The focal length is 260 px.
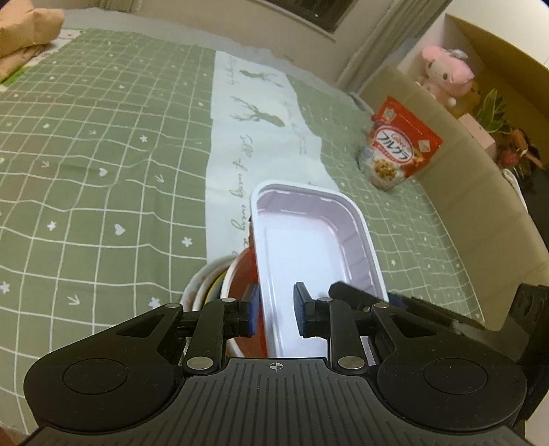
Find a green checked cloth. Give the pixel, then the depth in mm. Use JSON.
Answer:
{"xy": [103, 137], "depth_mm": 339}

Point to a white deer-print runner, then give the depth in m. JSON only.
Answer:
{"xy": [254, 113], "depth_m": 0.616}

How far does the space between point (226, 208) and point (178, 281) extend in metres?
0.146

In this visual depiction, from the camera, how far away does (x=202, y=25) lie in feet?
4.965

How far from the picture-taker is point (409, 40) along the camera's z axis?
1489mm

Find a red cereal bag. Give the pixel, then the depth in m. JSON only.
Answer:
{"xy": [398, 151], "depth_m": 0.678}

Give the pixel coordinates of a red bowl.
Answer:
[238,278]

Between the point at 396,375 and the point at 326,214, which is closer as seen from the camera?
the point at 396,375

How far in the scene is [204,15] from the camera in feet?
4.757

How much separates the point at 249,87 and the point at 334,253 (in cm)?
65.9

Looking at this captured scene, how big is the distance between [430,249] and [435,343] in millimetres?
762

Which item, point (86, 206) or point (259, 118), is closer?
point (86, 206)

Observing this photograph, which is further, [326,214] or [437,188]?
[437,188]

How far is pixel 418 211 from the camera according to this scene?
2.607 ft

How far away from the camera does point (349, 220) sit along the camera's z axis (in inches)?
9.09

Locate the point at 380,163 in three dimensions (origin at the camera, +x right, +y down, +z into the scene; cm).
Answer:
(31.3, -19.0, 70.4)

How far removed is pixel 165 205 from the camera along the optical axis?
0.335m

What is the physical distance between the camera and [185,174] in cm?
38.4

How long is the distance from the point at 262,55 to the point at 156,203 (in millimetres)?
1017

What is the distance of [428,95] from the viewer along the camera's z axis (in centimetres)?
93.3

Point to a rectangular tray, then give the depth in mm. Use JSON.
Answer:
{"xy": [309, 247], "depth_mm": 227}

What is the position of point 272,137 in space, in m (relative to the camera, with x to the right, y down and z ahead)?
(-0.006, -0.207, 0.573)
